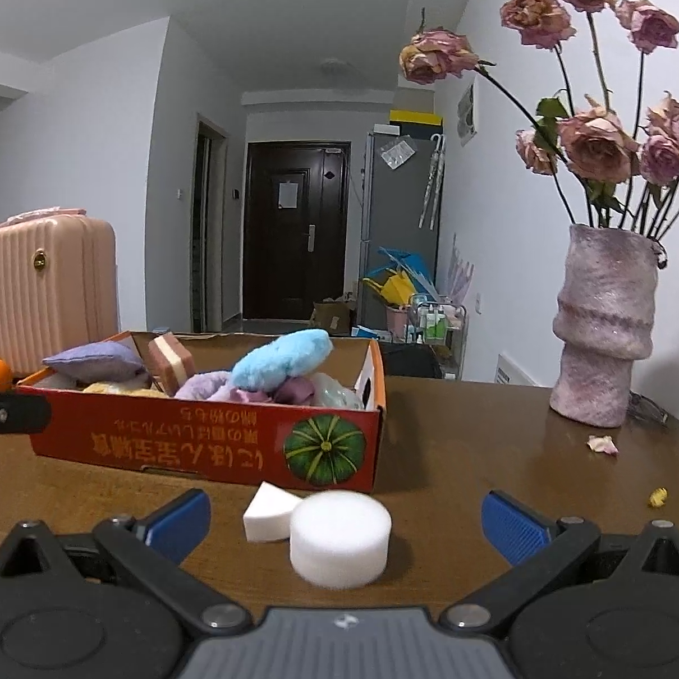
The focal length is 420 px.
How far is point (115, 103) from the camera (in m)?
2.065
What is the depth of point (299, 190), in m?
4.360
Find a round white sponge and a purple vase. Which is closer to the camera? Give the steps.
Round white sponge: at (339, 530), depth ≈ 22.6 cm
Purple vase: at (604, 322), depth ≈ 41.4 cm
Depths: 22.6 < 41.4
Closer: round white sponge
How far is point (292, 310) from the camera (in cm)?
485.6
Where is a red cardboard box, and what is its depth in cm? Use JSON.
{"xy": [289, 446], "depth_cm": 30.2}
